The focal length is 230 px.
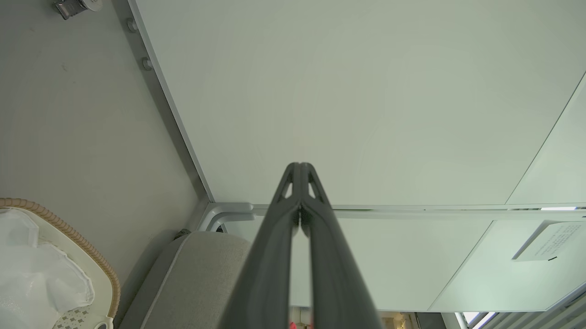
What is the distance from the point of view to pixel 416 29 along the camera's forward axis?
0.47m

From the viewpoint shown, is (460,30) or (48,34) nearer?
(48,34)

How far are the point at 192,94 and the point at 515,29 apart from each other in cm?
77.4

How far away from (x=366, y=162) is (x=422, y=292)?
917mm

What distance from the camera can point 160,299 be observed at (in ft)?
1.65

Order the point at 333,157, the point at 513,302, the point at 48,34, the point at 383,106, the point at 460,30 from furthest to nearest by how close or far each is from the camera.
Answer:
1. the point at 513,302
2. the point at 333,157
3. the point at 383,106
4. the point at 460,30
5. the point at 48,34

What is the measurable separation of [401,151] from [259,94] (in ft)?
1.48

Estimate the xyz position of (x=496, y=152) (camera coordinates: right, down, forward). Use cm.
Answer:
(59.0, -1.6, 62.9)

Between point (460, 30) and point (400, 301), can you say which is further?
point (400, 301)

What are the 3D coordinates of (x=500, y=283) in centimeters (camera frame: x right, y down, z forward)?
(101.6, 61.6, 104.1)

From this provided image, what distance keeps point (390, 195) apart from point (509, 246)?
1.952ft

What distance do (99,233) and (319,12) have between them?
26.69 inches

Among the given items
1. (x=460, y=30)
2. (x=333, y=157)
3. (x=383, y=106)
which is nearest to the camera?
(x=460, y=30)

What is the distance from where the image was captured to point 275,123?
0.65m

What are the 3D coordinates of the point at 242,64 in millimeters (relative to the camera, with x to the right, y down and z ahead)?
(-126, -235, 560)

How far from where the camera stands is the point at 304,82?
0.57 metres

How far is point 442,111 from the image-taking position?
578mm

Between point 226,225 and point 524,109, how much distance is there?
1.04m

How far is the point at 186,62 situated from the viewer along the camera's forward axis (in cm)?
56.8

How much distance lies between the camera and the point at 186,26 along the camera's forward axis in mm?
515

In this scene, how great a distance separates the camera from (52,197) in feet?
1.26

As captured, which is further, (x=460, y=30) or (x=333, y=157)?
(x=333, y=157)

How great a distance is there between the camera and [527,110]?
21.31 inches
